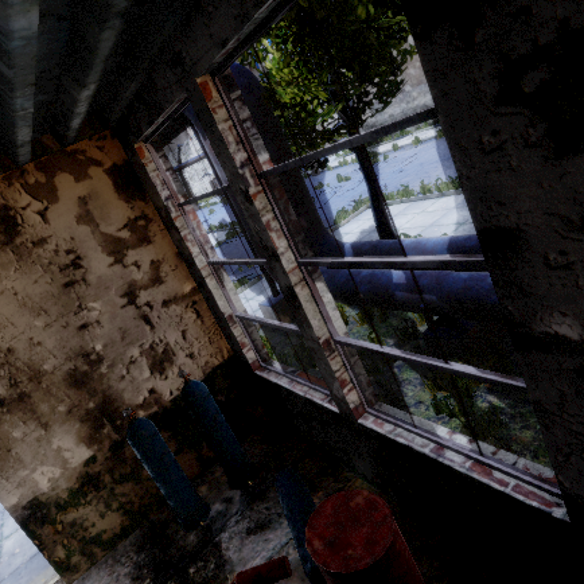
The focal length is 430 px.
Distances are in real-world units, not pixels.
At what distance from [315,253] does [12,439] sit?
242 inches

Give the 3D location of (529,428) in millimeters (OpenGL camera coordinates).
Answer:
(2370, -1381, -4712)

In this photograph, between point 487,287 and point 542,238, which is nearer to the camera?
point 542,238

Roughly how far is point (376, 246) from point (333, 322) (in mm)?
4109

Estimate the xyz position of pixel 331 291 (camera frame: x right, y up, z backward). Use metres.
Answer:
(0.61, 0.02, -7.20)

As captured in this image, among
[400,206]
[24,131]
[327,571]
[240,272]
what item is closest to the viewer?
[327,571]

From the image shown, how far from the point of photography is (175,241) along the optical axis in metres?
5.31

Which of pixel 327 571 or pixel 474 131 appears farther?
pixel 327 571

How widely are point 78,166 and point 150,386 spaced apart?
2.83 meters

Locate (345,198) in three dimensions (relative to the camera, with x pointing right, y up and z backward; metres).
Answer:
(2.19, 4.05, -18.93)

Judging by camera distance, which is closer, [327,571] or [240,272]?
[327,571]

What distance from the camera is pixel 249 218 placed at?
3521mm

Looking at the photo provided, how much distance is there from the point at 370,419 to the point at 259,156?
2.49 m

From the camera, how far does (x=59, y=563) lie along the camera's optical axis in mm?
4877

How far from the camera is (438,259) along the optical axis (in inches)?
96.5

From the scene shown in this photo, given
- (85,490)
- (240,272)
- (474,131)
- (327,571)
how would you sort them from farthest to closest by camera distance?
(240,272) > (85,490) > (327,571) > (474,131)

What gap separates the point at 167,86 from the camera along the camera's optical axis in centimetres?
337

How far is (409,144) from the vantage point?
78.6 feet

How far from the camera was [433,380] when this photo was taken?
565 centimetres

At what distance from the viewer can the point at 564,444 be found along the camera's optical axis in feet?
7.64

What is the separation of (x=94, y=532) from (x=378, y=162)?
21436mm

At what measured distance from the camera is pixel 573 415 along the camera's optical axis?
2.18 meters

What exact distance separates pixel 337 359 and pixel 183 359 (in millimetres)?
2515
